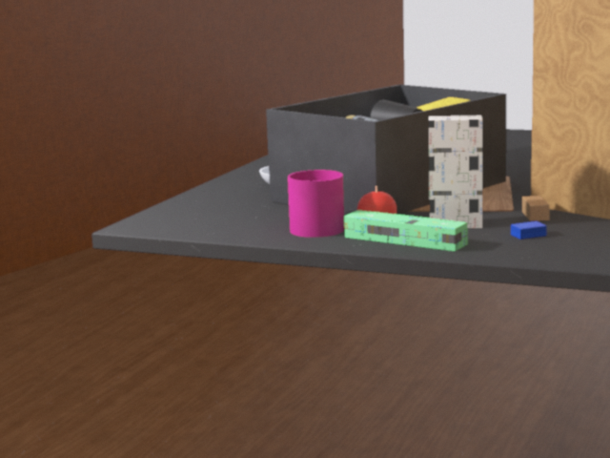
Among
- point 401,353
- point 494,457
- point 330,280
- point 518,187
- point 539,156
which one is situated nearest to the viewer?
point 539,156

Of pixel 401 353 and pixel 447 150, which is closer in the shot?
pixel 447 150

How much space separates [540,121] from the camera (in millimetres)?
2067

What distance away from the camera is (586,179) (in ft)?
6.643

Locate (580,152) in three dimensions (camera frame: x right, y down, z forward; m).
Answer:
(0.465, -0.129, 2.022)

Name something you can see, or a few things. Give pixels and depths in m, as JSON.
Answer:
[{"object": "box", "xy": [406, 230], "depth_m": 1.887}]

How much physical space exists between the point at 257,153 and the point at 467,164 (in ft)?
14.871

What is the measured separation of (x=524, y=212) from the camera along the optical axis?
2.055 meters

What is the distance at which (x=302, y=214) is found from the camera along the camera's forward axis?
1.959 meters

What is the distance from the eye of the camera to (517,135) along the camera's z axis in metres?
2.796

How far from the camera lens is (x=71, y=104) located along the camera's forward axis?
5340mm

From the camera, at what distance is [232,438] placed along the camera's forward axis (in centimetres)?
343.9

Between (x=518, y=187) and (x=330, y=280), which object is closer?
(x=518, y=187)

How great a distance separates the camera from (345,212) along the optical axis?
2.091 metres

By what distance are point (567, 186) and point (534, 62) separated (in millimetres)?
220

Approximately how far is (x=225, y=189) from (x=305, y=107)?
0.238 metres

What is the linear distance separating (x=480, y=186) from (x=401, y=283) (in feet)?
9.446

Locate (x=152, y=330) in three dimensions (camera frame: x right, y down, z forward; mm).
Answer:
(-555, 371, 4378)
